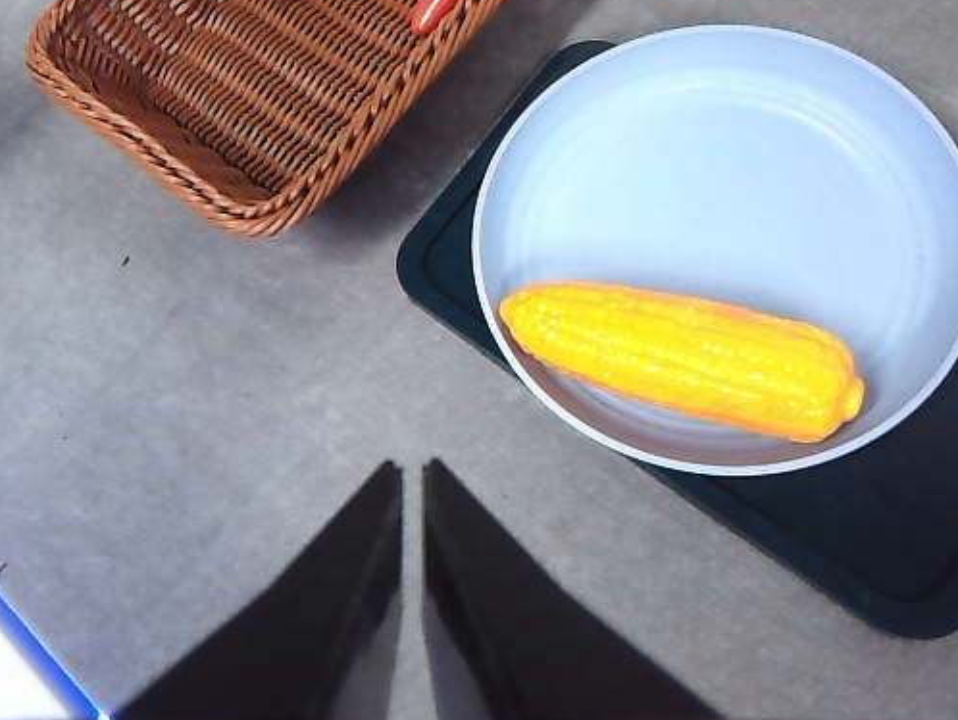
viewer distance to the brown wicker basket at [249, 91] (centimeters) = 46.4
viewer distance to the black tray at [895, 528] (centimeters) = 32.4
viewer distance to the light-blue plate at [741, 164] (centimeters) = 39.2
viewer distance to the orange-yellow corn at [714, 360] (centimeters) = 32.2
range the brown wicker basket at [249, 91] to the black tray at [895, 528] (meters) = 0.357
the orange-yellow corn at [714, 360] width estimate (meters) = 0.043
